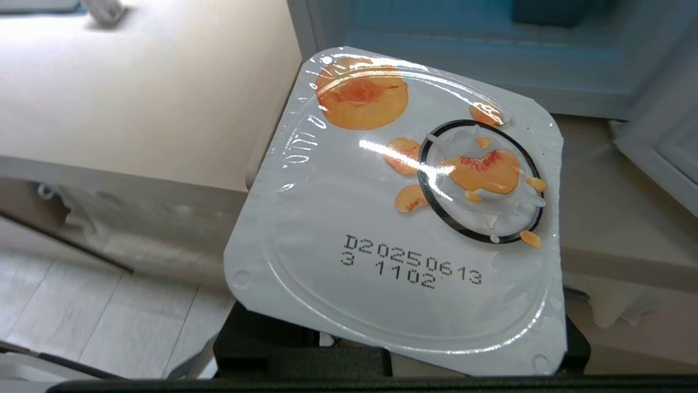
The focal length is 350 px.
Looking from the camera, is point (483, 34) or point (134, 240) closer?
point (483, 34)

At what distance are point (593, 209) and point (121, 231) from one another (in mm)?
1067

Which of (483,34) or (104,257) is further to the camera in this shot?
(104,257)

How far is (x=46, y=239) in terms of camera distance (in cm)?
99.4

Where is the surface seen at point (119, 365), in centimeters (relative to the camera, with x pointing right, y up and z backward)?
(-80.5, -58.6, -123.1)

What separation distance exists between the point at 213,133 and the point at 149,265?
0.70 metres

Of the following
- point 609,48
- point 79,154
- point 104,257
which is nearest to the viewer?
point 609,48

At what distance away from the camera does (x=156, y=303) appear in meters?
1.30

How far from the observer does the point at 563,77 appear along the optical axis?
36.9 centimetres

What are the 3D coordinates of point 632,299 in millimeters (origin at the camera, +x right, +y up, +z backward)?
(499, -180, -620)

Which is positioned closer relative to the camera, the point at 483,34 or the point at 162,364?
the point at 483,34

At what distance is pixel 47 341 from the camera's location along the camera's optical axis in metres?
1.30

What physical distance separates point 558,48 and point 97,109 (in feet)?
1.95

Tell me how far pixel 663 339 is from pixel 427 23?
0.80 metres

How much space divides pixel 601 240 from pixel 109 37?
2.439ft

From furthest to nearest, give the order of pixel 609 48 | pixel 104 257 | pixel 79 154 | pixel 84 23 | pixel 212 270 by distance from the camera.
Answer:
pixel 104 257, pixel 212 270, pixel 84 23, pixel 79 154, pixel 609 48

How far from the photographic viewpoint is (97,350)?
1263 millimetres

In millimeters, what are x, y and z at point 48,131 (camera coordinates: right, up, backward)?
(-416, 91, -487)

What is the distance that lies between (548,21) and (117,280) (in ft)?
5.12

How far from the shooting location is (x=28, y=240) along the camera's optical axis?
1135 millimetres

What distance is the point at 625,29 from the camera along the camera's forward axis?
0.35 meters

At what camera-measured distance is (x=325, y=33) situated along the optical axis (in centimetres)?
37.6

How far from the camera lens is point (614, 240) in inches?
13.37
